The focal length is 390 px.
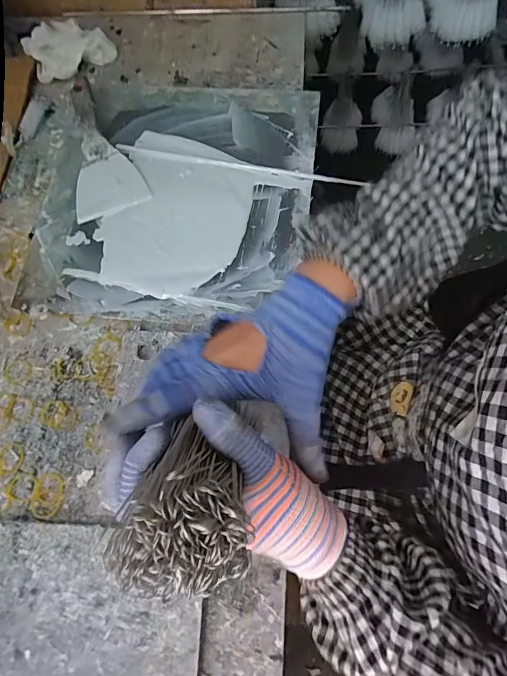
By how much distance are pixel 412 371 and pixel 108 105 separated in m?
0.53

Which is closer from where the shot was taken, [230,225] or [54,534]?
[54,534]

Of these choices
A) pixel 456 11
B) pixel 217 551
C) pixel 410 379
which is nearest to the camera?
pixel 217 551

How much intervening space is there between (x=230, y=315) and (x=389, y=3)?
0.71m

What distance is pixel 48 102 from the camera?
546 mm

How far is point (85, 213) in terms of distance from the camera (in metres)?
0.49

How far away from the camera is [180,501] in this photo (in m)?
0.17

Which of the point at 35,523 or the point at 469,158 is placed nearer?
the point at 469,158

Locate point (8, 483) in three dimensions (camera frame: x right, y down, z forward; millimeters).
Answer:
(-255, 152, 409)

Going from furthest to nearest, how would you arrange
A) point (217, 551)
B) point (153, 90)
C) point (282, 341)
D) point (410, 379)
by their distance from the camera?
point (153, 90), point (410, 379), point (282, 341), point (217, 551)

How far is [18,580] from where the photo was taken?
0.37 m

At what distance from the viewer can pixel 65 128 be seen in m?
0.53

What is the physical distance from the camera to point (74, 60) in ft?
1.80

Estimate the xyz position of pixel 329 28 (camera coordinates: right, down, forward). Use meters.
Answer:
(0.140, -0.573, 0.727)

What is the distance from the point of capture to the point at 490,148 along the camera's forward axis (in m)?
0.29

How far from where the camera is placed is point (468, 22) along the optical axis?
0.72 metres

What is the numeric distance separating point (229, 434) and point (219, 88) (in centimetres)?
51.5

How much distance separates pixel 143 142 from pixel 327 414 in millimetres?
433

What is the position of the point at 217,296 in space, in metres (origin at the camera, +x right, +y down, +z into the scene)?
(-0.042, -0.048, 0.454)

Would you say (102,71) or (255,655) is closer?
(255,655)

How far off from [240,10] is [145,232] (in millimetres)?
384

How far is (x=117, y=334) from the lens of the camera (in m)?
0.45

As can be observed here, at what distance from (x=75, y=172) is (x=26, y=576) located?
1.517 ft
